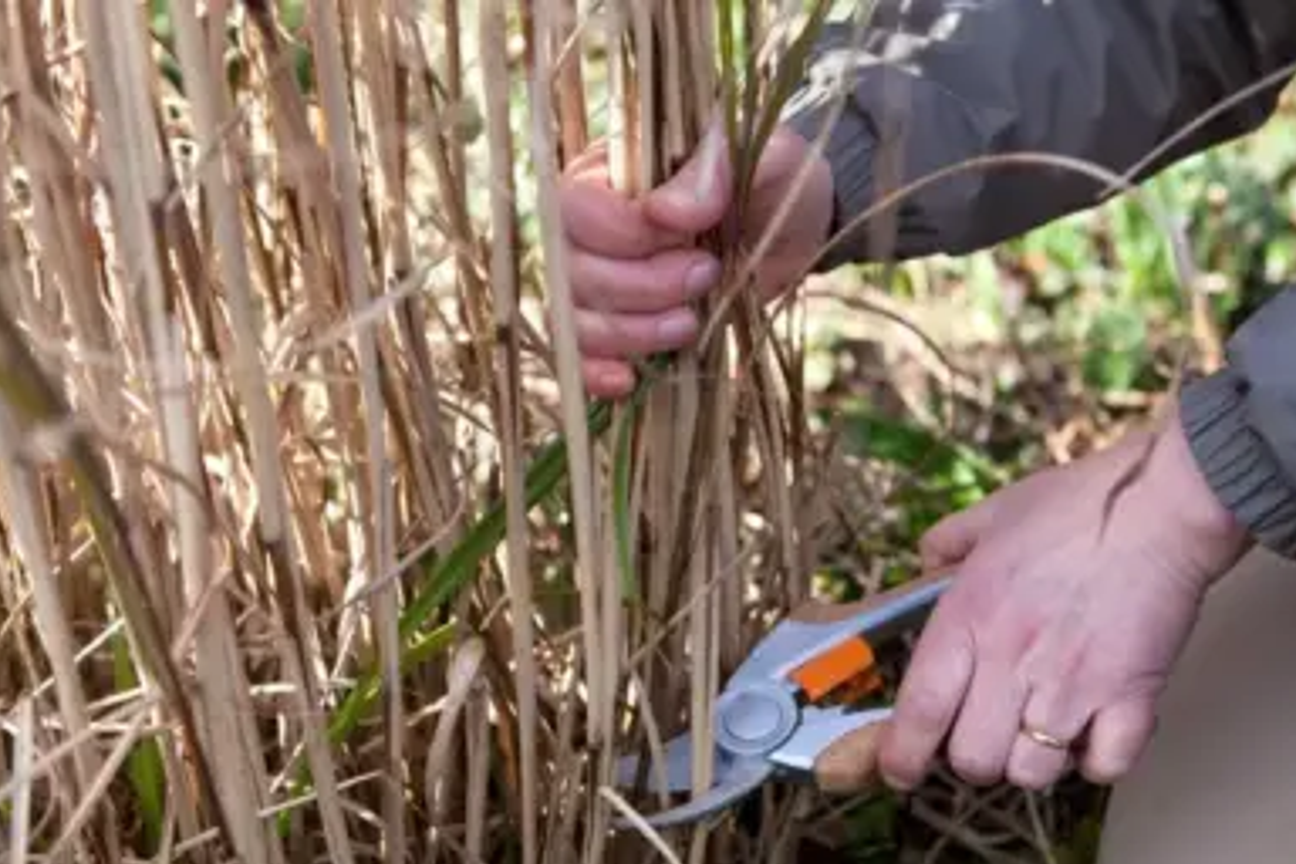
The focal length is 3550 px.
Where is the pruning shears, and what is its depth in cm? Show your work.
Pixel: (798, 703)
Edges: (649, 825), (950, 578)
Span in pixels = √((950 - 649)² + (825 - 578)²) = 389 px
True span ≈ 15.5 cm
Distance from the camera = focal length · true span / span in pixels = 3550 · 15.5 / 389 = 141.5 cm
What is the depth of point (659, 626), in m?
1.409
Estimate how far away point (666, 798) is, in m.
1.415
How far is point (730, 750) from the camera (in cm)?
141.0
